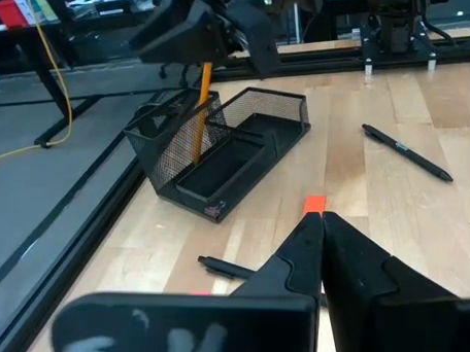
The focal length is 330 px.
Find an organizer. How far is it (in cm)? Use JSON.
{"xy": [209, 146], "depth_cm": 42.6}
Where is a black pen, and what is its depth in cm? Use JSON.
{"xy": [397, 146], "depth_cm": 40.8}
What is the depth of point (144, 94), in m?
2.803
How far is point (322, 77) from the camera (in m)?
0.611
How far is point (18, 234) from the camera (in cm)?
164.6
